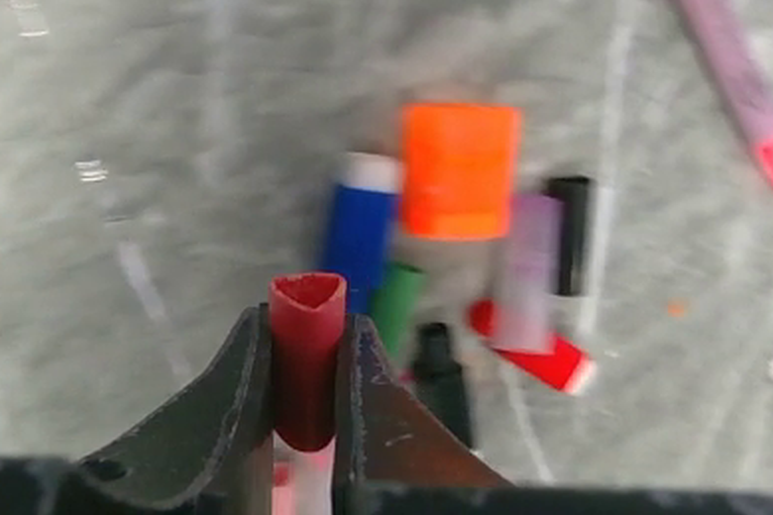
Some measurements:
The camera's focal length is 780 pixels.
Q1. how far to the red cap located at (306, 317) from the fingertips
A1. roughly 2.3 cm

